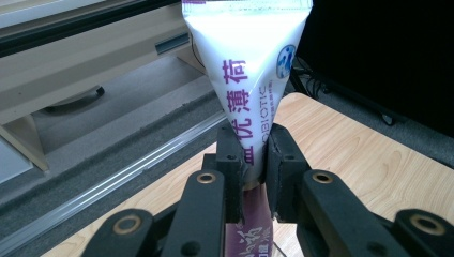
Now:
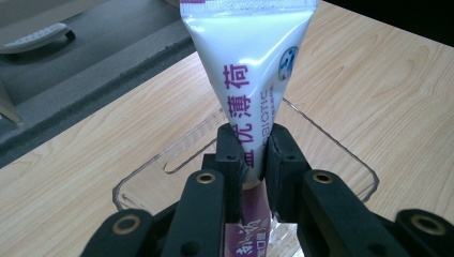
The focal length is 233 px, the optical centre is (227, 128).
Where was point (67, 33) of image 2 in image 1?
[99, 89]
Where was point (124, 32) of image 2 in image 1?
[147, 89]
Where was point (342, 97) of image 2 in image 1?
hidden
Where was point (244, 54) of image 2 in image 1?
moved
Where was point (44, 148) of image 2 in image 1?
[86, 230]
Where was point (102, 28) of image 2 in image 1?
[128, 84]
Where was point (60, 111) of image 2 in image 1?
[83, 162]
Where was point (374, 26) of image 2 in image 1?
[357, 128]
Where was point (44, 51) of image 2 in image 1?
[76, 104]
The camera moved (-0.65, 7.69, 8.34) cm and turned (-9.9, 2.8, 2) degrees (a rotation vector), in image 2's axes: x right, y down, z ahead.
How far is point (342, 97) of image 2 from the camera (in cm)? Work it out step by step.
Same point in image 1: hidden, so can't triangulate
Estimated depth ≈ 28.6 cm
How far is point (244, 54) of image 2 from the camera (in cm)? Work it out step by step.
Same point in image 1: it moved, so can't triangulate
Estimated depth ≈ 7.5 cm
